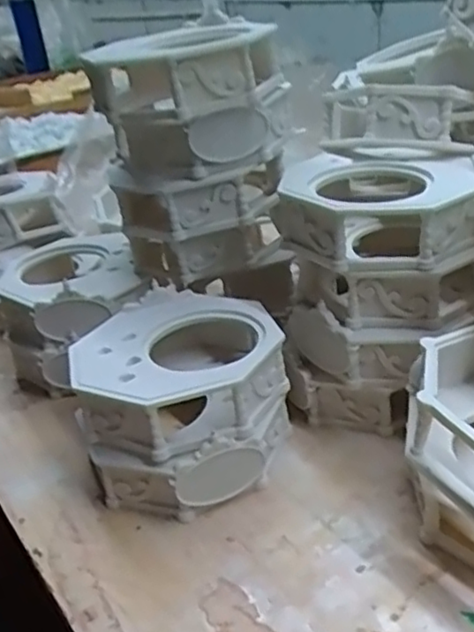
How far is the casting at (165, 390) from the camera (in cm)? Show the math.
Endpoints: (181, 291), (181, 520)
Real size ≈ 13.7 cm
Size in pixels = 520 - 291 = 229 px
Focal length ≈ 660 px
Distance = focal length × real size / size in pixels = 660 × 13.7 / 229 = 39.5 cm
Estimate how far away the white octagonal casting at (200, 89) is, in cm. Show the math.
Endpoints: (108, 122), (286, 79)
Real size ≈ 11.7 cm
Size in pixels = √((286 - 108)² + (122 - 79)²) = 183 px
Distance = focal length × real size / size in pixels = 660 × 11.7 / 183 = 42.2 cm
